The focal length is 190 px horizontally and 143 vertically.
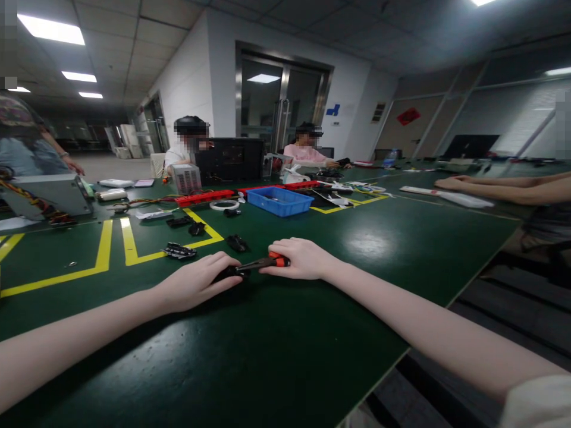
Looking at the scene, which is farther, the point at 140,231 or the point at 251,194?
the point at 251,194

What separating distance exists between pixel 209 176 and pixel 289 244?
81.9 centimetres

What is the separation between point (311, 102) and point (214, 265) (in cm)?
472.3

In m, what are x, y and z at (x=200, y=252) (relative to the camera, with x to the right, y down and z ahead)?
(-0.169, 0.104, 0.356)

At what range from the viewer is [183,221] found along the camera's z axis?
0.480 m

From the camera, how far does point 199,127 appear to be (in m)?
1.068

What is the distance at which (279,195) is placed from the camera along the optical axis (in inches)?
28.58

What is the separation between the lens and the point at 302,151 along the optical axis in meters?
1.948

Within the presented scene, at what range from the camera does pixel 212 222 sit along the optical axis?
50.7cm

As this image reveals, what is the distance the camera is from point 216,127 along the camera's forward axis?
8.786 feet

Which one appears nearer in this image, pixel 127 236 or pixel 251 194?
pixel 127 236

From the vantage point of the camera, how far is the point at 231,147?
0.873 metres

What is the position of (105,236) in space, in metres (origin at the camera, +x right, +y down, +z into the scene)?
(-0.433, 0.073, 0.378)

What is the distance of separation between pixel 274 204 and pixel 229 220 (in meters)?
0.151

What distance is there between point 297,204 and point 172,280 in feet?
1.448

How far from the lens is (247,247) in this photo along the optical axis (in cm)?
40.0

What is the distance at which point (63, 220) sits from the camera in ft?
1.247

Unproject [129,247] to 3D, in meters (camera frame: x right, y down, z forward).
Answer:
(-0.333, 0.098, 0.348)

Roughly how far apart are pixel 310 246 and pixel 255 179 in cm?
81.0

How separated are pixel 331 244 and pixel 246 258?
108.9 cm
